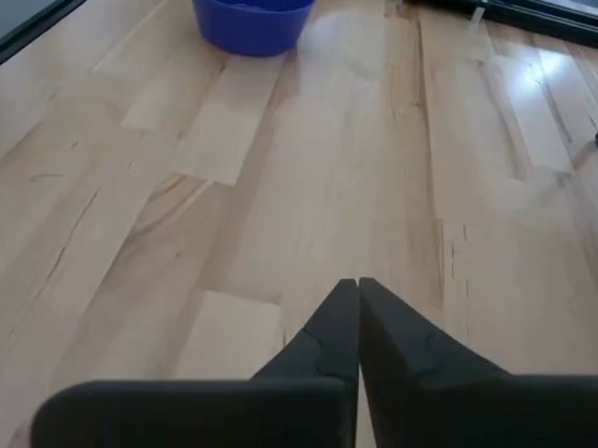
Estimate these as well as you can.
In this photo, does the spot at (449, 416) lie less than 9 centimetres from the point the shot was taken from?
yes
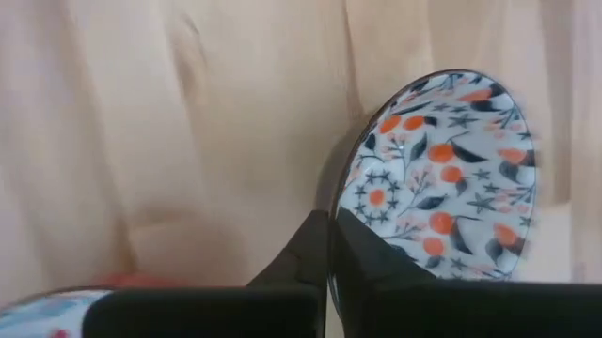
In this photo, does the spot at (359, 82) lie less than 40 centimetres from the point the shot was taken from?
yes
